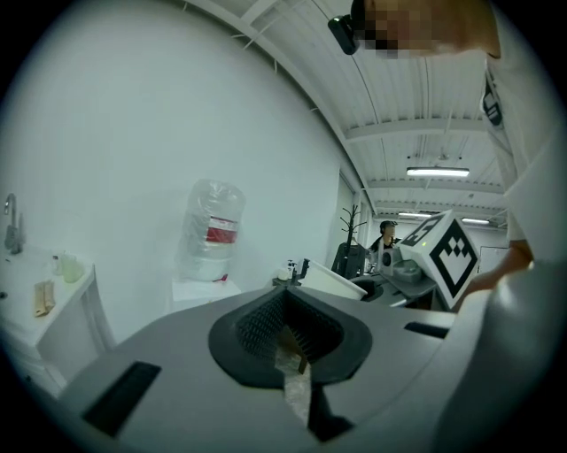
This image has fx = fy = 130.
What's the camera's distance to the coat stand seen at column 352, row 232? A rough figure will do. 177 centimeters.
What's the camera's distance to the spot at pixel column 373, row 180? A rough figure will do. 305 centimeters.
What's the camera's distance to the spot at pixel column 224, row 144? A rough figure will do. 69 centimeters.
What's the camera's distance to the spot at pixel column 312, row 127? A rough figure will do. 136 centimeters.
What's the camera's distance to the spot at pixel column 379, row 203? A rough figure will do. 414 centimeters.
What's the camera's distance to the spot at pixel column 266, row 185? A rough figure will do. 96 centimeters.
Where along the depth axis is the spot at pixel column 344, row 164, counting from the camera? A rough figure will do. 220 centimeters.
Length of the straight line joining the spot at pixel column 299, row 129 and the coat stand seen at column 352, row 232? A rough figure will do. 147 centimeters.
